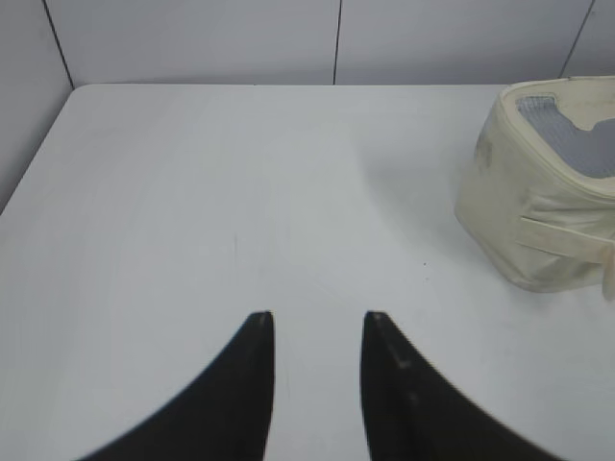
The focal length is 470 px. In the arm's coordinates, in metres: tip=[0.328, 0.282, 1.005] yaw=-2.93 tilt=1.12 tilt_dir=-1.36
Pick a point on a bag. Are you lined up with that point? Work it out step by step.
Bag: at (536, 197)
Where the gripper would land if it went straight down: below the image
Offset right in the image ≈ 0.169 m
Offset up in the image ≈ 0.199 m
Image right, in the arm's axes = (cos(yaw), sin(yaw)) = (cos(-2.93), sin(-2.93)) = (-0.978, -0.210)
Image up, in the arm's axes = (-sin(yaw), cos(yaw)) = (0.210, -0.978)
Move = offset right × image right + offset up × image up = 0.169 × (-0.978, -0.210) + 0.199 × (0.210, -0.978) = (-0.123, -0.230) m
Goal = tip + move = (0.328, 0.282) + (-0.123, -0.230) = (0.205, 0.052) m
Distance to move = √((-0.123)² + (-0.230)²) = 0.261 m
Lined up (within 0.02 m)? 0.261 ≥ 0.02, so no
